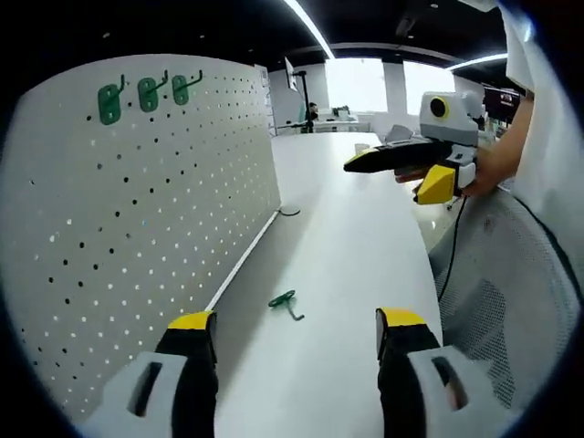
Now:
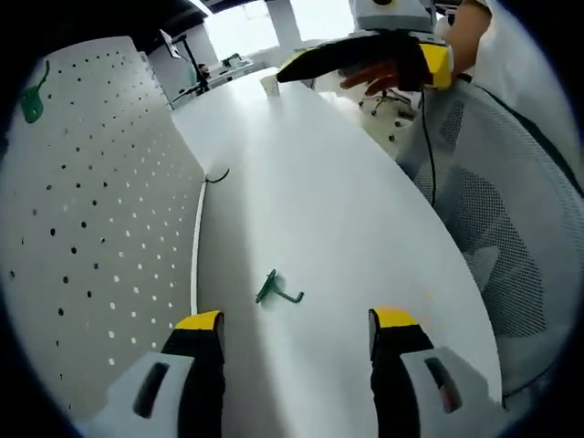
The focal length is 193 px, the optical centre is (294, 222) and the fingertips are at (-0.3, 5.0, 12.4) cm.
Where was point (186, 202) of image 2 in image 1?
[252, 223]
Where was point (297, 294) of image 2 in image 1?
[299, 314]
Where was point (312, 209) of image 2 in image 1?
[344, 264]
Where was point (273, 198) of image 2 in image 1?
[321, 245]
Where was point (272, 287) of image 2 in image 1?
[285, 302]
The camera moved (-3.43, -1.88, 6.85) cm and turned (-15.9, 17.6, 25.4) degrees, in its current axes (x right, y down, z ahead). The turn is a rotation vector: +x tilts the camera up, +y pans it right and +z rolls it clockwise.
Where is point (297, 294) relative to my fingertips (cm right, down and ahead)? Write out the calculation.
Same point in image 1: (299, 314)
Lens distortion: too large to triangulate
Depth ≈ 20.5 cm
Right of the camera ≈ 0.3 cm
Down from the camera ≈ 7.9 cm
Offset = (right, down, depth) - fingertips = (0.3, 7.9, 20.5) - (-0.3, 5.0, 12.4) = (0.6, 2.9, 8.1) cm
Between the fingers? no
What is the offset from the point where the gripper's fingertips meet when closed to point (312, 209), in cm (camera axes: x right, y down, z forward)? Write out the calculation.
Same point in image 1: (344, 264)
Lens distortion: too large to triangulate
Depth ≈ 26.9 cm
Right of the camera = (x - centre x) * depth / focal length = (312 - 294) * 26.9 / 193 = 2.5 cm
Down from the camera = (y - centre y) * depth / focal length = (209 - 222) * 26.9 / 193 = -1.8 cm
Offset = (right, down, depth) - fingertips = (2.5, -1.8, 26.9) - (-0.3, 5.0, 12.4) = (2.8, -6.8, 14.5) cm
Between the fingers? no
